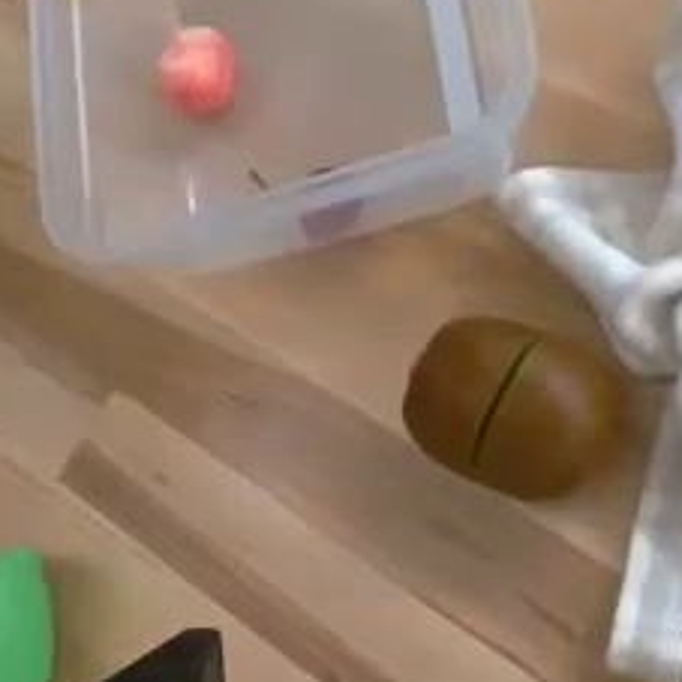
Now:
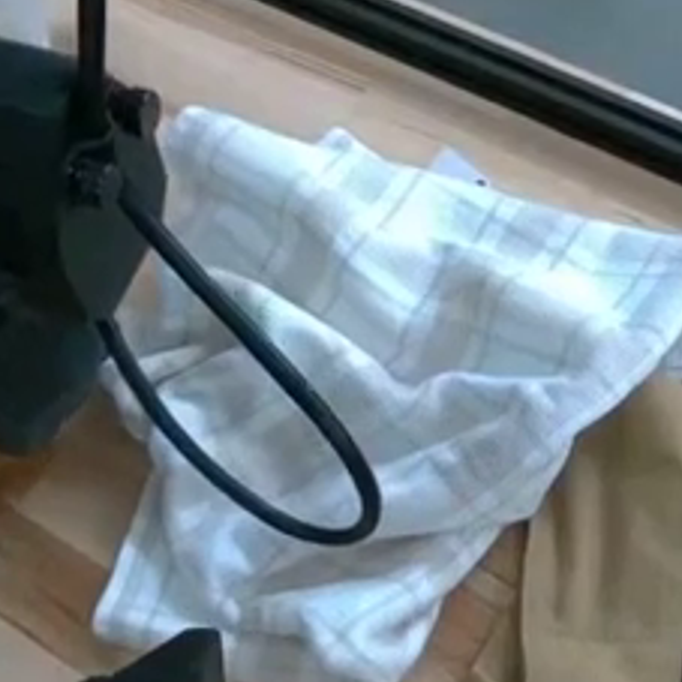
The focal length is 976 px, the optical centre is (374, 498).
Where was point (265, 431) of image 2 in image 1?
out of view
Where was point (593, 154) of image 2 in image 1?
out of view
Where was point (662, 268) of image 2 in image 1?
out of view
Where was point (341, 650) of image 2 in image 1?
out of view
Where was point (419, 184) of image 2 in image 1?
out of view
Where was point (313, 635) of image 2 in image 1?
out of view
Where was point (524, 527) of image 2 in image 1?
out of view
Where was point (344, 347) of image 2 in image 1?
out of view
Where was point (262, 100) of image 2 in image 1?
out of view
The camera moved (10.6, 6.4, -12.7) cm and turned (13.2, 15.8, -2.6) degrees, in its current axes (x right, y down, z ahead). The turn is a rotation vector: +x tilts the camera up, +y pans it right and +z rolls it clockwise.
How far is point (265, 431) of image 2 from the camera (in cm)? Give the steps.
In image 1: out of view, so can't triangulate
Depth by eye ≈ 42.9 cm
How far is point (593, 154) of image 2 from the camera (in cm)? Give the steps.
In image 1: out of view, so can't triangulate
Depth by eye ≈ 50.7 cm
